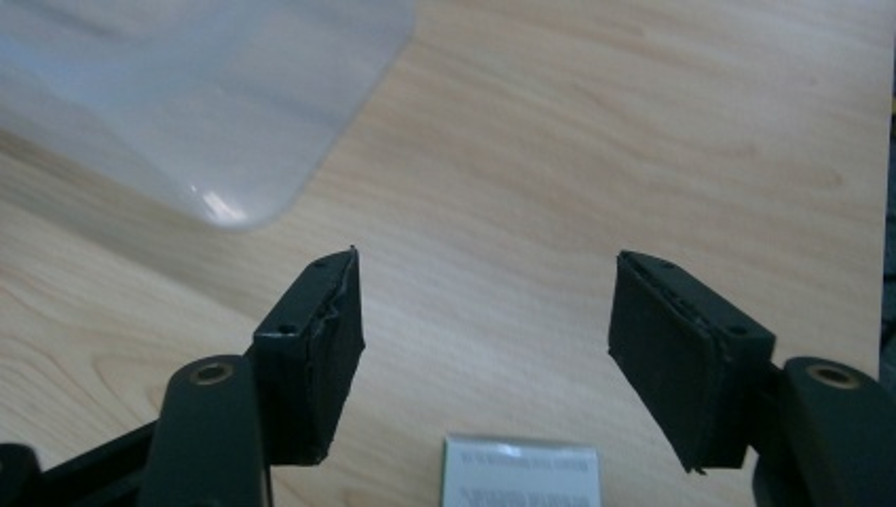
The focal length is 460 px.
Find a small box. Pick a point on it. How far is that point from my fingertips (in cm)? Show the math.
Where the fingertips would meet: pixel (483, 279), depth ~ 11.2 cm
Small box: pixel (501, 472), depth ~ 12.9 cm
Ahead = object depth - fingertip depth = 12.9 - 11.2 = 1.7 cm
Right of the fingertips ~ 0.7 cm
Down from the fingertips ~ 5.5 cm
Distance = sqrt(ahead**2 + right**2 + down**2) = sqrt(1.7**2 + 0.7**2 + 5.5**2) = 5.8 cm
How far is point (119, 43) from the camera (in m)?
0.260
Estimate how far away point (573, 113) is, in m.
0.242
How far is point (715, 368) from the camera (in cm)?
6.8
